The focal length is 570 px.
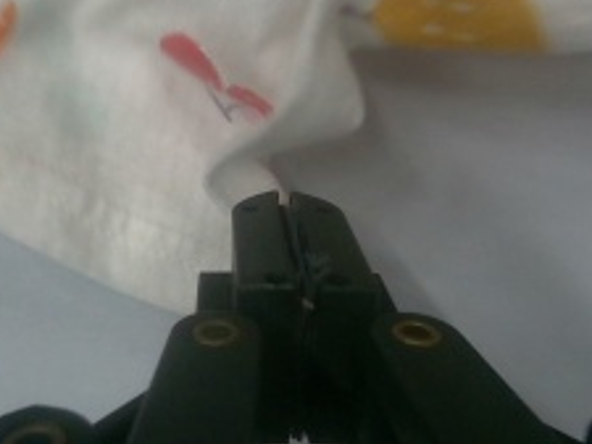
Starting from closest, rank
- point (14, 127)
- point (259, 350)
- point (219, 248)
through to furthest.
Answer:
point (259, 350) < point (219, 248) < point (14, 127)

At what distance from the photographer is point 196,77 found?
0.409ft

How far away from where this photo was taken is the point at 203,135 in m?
0.117

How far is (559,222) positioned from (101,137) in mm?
101

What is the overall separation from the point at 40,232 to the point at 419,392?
0.298ft

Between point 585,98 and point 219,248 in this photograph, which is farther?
point 585,98

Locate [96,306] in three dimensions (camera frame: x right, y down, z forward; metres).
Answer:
(-0.043, 0.018, 0.119)

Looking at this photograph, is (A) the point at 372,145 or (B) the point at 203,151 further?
(A) the point at 372,145

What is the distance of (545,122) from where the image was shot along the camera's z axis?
0.136 m

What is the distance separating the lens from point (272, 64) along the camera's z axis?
0.397ft

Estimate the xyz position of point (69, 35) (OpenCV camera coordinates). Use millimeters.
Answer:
(-59, -49, 142)

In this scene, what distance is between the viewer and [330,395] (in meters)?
0.079

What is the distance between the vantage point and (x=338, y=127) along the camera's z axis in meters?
0.106

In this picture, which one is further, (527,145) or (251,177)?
(527,145)

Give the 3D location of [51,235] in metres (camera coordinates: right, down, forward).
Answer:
(-0.053, 0.003, 0.118)

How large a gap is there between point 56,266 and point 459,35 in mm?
99

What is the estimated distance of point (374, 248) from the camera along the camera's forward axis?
5.07 inches

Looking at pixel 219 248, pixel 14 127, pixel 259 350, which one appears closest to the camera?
pixel 259 350

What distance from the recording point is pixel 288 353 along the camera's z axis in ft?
0.257

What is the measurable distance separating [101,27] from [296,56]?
5.7 cm

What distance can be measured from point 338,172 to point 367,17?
1.34 inches

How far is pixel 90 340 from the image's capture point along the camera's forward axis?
123mm
